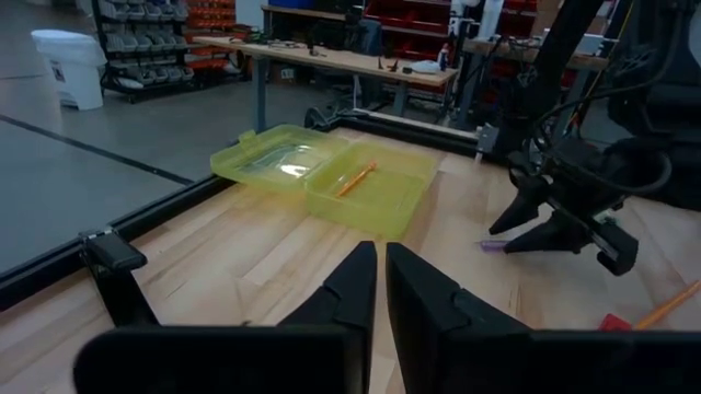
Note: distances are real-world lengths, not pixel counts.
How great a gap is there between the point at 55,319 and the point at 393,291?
309 millimetres

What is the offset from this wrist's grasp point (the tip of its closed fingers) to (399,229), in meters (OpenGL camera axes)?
(0.044, -0.015, -0.308)

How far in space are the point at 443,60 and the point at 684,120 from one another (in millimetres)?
2189

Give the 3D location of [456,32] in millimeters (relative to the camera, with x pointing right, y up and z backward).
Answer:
(667, 1088, -2279)

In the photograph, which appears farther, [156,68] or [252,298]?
[156,68]

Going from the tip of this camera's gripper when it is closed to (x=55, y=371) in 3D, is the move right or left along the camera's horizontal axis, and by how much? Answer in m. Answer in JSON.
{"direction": "left", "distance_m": 0.210}

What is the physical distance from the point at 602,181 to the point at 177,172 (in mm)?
2390

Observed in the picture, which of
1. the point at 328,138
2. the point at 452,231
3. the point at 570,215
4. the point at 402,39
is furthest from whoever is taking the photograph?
the point at 402,39

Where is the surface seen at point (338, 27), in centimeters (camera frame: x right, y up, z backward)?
(-12.7, 157.2, -321.4)

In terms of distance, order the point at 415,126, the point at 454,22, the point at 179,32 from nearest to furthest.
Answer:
1. the point at 415,126
2. the point at 454,22
3. the point at 179,32

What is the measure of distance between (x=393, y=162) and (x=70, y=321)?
0.455 metres

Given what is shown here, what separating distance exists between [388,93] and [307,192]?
3.315 metres

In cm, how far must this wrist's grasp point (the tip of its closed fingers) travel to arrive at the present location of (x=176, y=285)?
27.5

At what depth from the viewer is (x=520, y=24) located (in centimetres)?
256.0

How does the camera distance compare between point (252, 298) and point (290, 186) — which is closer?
point (252, 298)

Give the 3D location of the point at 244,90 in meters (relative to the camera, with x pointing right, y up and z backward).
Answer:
(-1.327, 1.353, -4.339)

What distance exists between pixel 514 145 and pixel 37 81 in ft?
15.812

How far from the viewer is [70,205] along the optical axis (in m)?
1.838

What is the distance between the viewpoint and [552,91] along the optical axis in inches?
23.78

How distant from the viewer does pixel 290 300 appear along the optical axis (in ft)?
1.047

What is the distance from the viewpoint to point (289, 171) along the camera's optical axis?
539mm

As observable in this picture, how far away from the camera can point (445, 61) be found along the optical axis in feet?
7.759

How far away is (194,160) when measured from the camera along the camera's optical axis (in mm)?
2463

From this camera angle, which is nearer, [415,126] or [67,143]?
[415,126]

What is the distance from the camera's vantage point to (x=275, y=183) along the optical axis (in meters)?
0.460

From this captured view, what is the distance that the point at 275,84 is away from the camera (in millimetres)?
4485

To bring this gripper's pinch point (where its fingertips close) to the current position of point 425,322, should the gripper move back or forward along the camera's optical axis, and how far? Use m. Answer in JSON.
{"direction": "back", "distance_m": 0.041}
